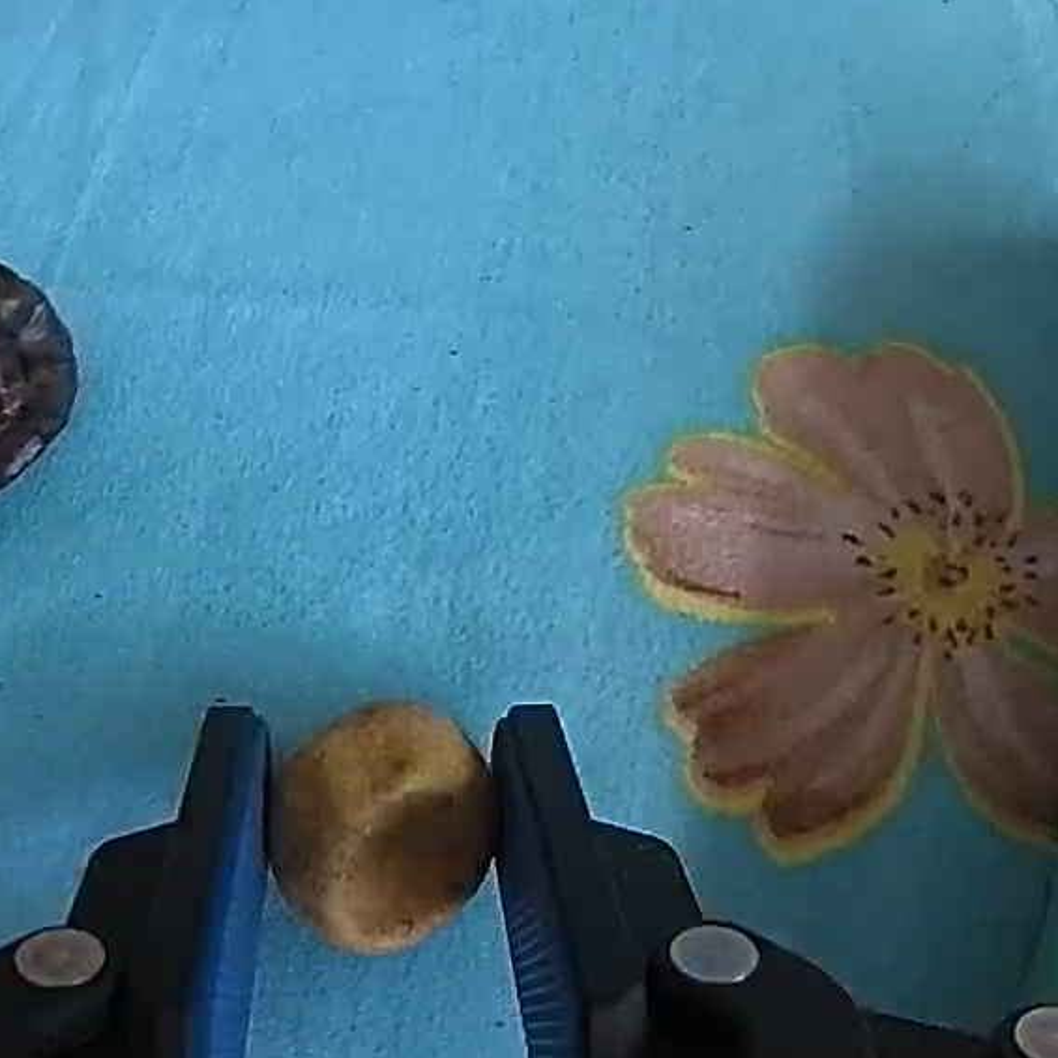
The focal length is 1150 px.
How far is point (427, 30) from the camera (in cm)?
19.7
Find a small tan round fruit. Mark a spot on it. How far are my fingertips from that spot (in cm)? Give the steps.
Where the fingertips would meet: pixel (376, 763), depth ≈ 12.9 cm
Small tan round fruit: pixel (388, 802), depth ≈ 11.0 cm
Forward = object depth - fingertip depth = 11.0 - 12.9 = -1.9 cm
Right of the fingertips ≈ 0.1 cm
Down from the fingertips ≈ -0.2 cm
Distance = √(forward² + right² + down²) = √((-1.9)² + 0.1² + (-0.2)²) = 1.9 cm
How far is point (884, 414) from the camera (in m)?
0.15
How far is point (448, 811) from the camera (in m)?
0.11
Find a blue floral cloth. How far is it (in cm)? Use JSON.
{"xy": [564, 193], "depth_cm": 17.6}
